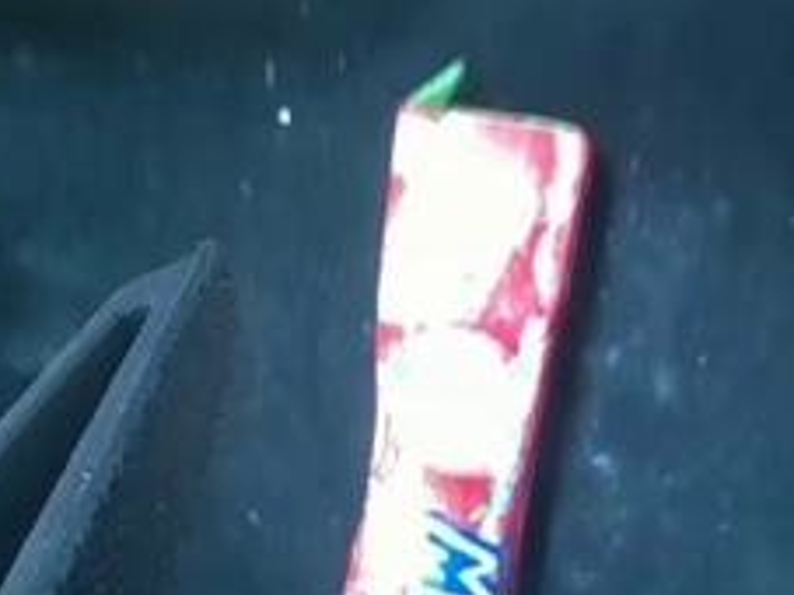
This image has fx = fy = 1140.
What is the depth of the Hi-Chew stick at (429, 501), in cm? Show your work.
Real size ≈ 2.5 cm
Edges: (367, 492), (526, 515)
Apparent size = √((526 - 367)² + (515 - 492)²) = 161 px
Depth = focal length · real size / apparent size = 1140 · 2.5 / 161 = 17.7 cm
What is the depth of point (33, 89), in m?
0.191
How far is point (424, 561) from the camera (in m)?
0.177
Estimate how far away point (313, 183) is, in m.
0.190
